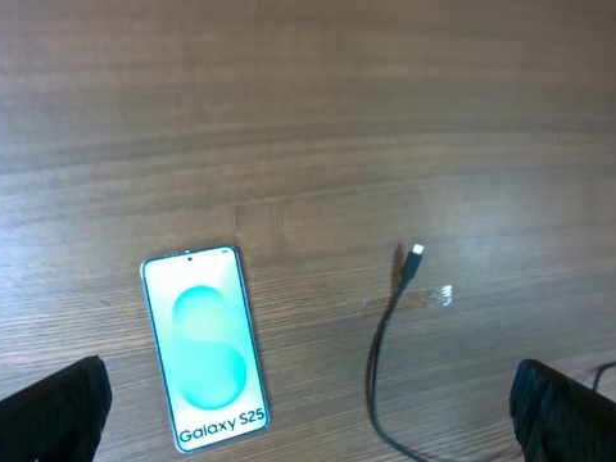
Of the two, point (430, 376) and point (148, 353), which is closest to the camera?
Point (148, 353)

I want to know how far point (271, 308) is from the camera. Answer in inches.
13.1 in

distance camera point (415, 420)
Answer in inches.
14.5 in

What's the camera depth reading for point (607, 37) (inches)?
17.5 in

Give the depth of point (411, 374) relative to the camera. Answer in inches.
14.5 in

